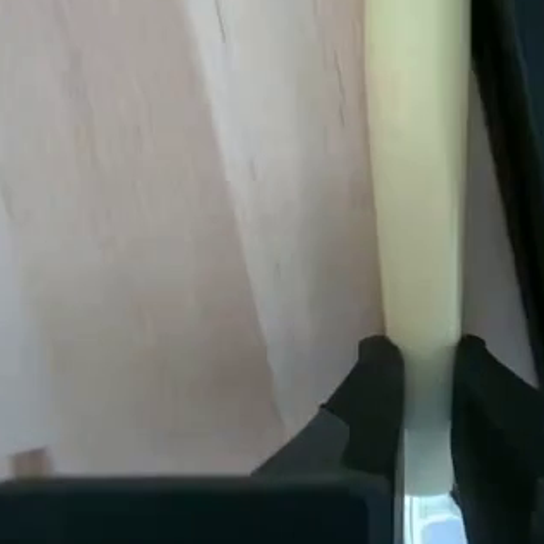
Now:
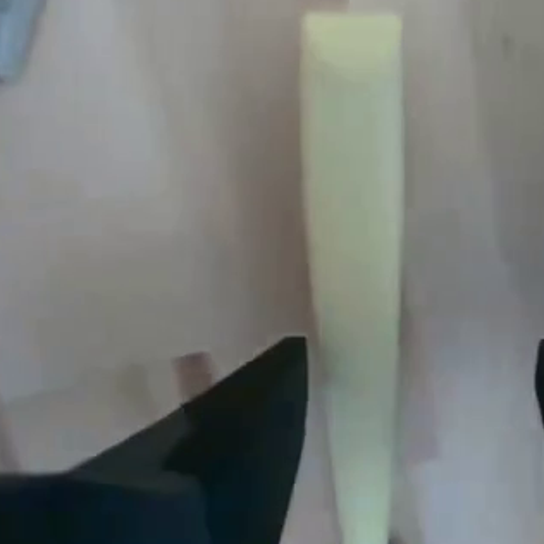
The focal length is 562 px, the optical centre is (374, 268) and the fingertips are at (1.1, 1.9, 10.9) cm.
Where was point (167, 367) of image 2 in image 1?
[4, 463]
